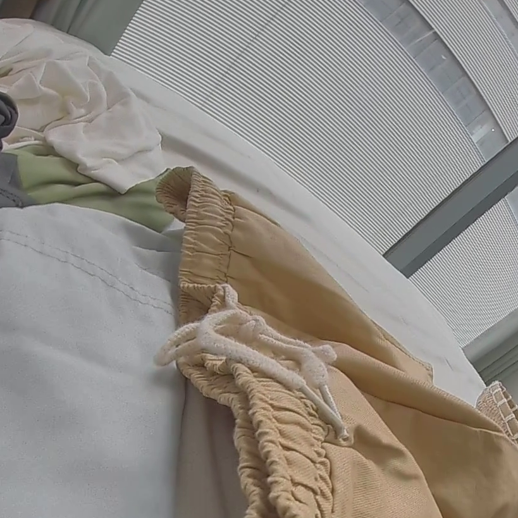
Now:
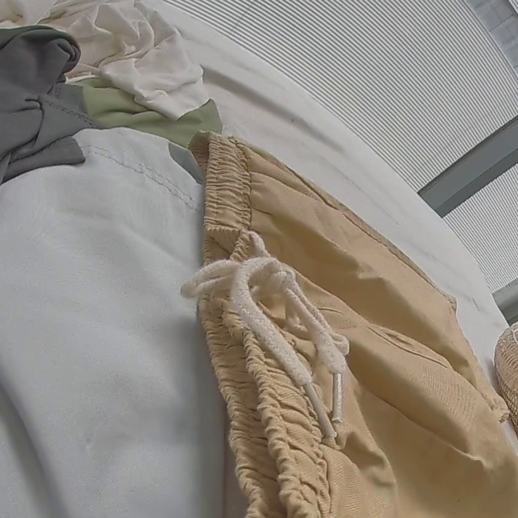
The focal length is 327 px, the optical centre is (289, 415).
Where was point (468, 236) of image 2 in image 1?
[433, 295]
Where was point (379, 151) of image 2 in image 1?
[344, 218]
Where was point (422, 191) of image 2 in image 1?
[386, 254]
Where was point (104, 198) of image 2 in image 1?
[10, 301]
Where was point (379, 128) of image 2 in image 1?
[342, 195]
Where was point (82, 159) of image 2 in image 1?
out of view
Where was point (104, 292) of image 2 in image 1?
out of view
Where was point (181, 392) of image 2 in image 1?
out of view
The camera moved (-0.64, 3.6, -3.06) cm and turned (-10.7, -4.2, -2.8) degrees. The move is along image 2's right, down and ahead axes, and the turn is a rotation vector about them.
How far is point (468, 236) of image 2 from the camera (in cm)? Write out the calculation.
Same point in image 1: (433, 295)
Lens distortion: too large to triangulate
Depth by eye ≈ 130.4 cm
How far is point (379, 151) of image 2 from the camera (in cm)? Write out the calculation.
Same point in image 1: (344, 218)
Lens distortion: too large to triangulate
Depth by eye ≈ 103.4 cm
